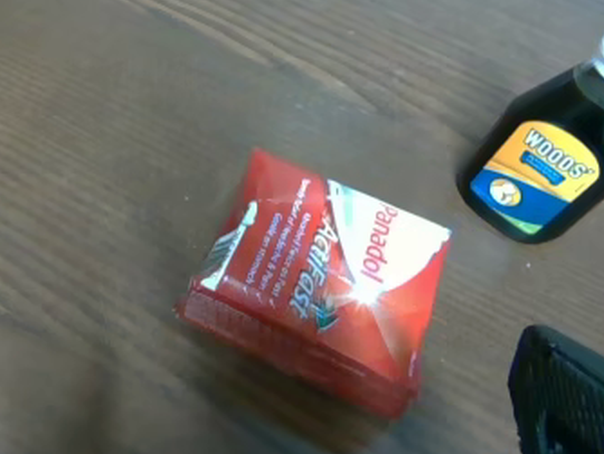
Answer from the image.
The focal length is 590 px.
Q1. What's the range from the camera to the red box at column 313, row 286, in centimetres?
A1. 20.4 cm.

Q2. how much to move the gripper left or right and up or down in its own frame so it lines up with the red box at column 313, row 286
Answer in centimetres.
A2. 3.3 cm right, 5.9 cm down.

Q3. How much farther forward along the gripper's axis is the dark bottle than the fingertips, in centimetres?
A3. 13.9 cm.

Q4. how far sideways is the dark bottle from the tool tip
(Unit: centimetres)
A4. 13.5 cm right.

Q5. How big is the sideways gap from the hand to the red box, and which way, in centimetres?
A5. 3.3 cm right.

